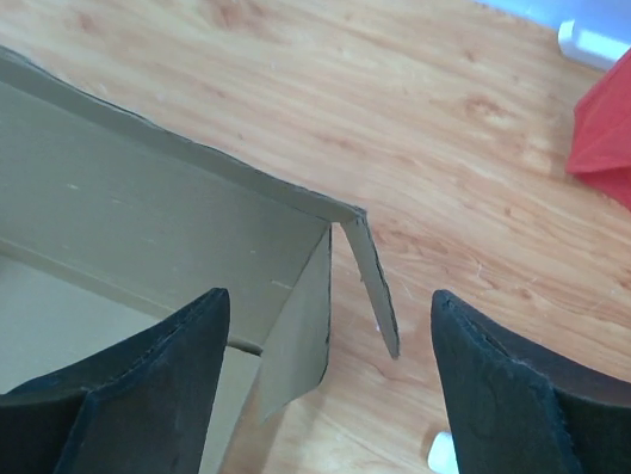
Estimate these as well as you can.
- sensor-to-pixel (x=402, y=114) distance: 19 inches
- range to pixel (x=271, y=217): 7 inches
- distance between pixel (x=271, y=217) and pixel (x=378, y=106): 14 inches
